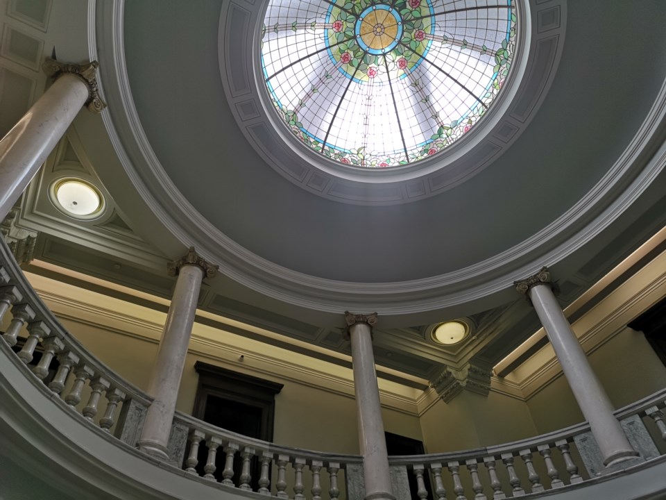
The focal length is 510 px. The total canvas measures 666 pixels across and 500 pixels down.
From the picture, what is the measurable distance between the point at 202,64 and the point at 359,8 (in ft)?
11.6

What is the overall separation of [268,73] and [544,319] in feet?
22.2

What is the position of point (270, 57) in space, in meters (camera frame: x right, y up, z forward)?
(-1.20, 3.68, 9.85)

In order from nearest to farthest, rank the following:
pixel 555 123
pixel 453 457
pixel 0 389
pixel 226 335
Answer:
pixel 0 389 → pixel 453 457 → pixel 555 123 → pixel 226 335

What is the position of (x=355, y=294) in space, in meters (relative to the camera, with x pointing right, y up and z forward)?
(0.47, -0.91, 10.62)

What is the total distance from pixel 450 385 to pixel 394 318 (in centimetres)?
252

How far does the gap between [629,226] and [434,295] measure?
3774 millimetres

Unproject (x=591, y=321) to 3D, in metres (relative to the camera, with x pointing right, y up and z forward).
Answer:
(5.56, -1.55, 11.05)

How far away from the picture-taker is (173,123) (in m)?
8.61

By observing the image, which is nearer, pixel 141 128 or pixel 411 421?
pixel 141 128

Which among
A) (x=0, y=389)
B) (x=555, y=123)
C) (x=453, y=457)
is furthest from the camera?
(x=555, y=123)

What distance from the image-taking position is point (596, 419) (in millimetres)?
7195

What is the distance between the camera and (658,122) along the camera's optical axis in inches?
320

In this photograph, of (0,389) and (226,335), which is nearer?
(0,389)

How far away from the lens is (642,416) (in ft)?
23.2

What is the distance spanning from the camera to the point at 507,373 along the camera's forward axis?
1227cm

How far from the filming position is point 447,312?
1049cm

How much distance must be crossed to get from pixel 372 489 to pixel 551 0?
26.3 ft

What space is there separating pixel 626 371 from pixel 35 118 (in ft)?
35.5

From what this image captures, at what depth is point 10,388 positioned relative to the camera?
13.8ft

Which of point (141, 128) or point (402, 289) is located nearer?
point (141, 128)

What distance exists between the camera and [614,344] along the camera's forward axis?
10516 mm

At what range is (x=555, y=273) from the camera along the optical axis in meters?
9.70
